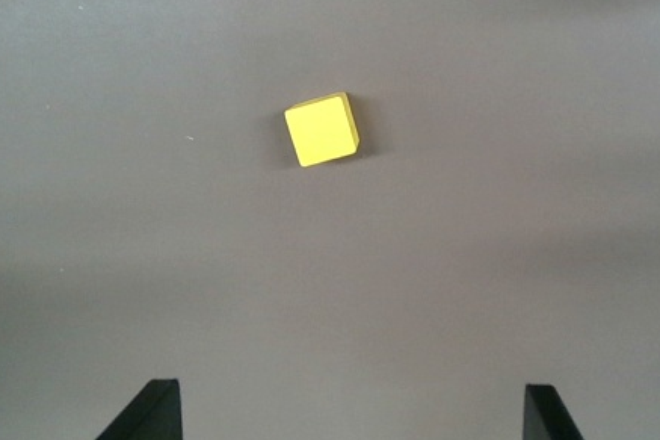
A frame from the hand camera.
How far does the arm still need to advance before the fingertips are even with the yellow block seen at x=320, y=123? 32.8 centimetres
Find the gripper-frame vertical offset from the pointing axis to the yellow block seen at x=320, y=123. up 7.3 centimetres
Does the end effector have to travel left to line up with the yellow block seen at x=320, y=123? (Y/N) Y
